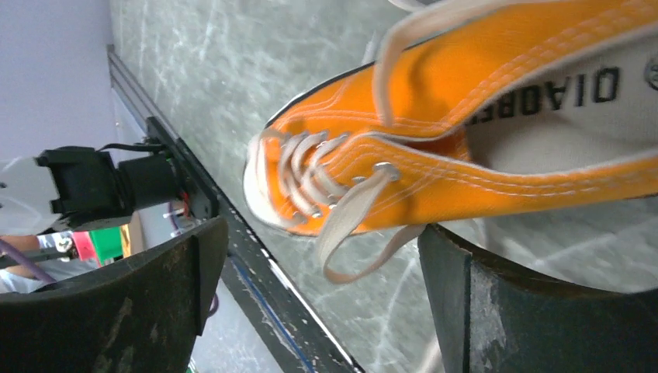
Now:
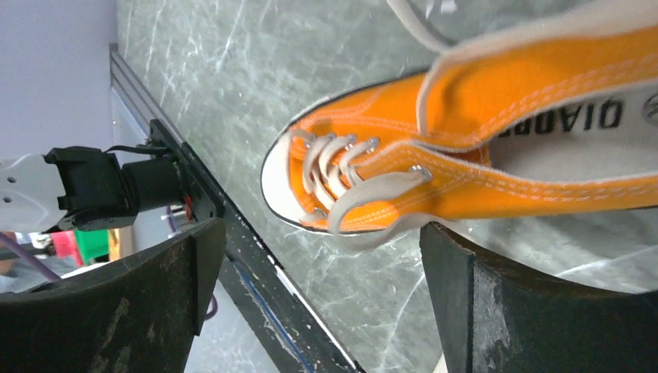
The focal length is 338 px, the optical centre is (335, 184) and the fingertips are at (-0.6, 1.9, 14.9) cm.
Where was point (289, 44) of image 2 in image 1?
[263, 23]
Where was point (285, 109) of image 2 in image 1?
[266, 93]
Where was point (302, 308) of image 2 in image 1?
[297, 303]
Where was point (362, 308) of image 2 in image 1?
[354, 300]
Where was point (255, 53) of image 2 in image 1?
[234, 37]
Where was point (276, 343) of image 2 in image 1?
[275, 338]
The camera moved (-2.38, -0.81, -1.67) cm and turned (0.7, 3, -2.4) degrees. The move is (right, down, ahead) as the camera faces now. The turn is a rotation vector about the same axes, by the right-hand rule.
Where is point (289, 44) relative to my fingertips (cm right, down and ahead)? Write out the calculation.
In image 1: (263, 23)
Lens distortion: small
Without the rotation = (263, 23) rotated by (-0.7, -3, 2.4) degrees = (252, 23)
Disparity in x = 252 - 289 = -37 px
Pixels from centre = 252 - 335 = -83 px
Depth = (focal length * move right - pixels from centre * move ahead) / disparity = (338 * (-2.38) - (-83) * (-1.67)) / (-37) = (-804.44 - 138.61) / (-37) = -943.05 / (-37) = 25.5 cm
Right of the camera = (x - centre x) * depth / focal length = (289 - 335) * 25.5 / 338 = -3.5 cm
Down from the camera = (y - centre y) * depth / focal length = (44 - 184) * 25.5 / 338 = -10.6 cm
From the fingertips = (right, down, depth) - fingertips = (-3.5, -10.6, 25.5) - (-0.6, 1.9, 14.9) = (-2.9, -12.5, 10.6) cm
Is that point where the fingertips would close? no
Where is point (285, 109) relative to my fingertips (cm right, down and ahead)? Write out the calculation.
In image 1: (266, 93)
Lens distortion: small
Without the rotation = (266, 93) rotated by (-0.7, -3, 2.4) degrees = (251, 93)
Disparity in x = 251 - 285 = -34 px
Pixels from centre = 251 - 335 = -84 px
Depth = (focal length * move right - pixels from centre * move ahead) / disparity = (338 * (-2.38) - (-84) * (-1.67)) / (-34) = (-804.44 - 140.28) / (-34) = -944.72 / (-34) = 27.8 cm
Right of the camera = (x - centre x) * depth / focal length = (285 - 335) * 27.8 / 338 = -4.1 cm
Down from the camera = (y - centre y) * depth / focal length = (109 - 184) * 27.8 / 338 = -6.2 cm
From the fingertips = (right, down, depth) - fingertips = (-4.1, -6.2, 27.8) - (-0.6, 1.9, 14.9) = (-3.5, -8.1, 12.9) cm
Is that point where the fingertips would close? no
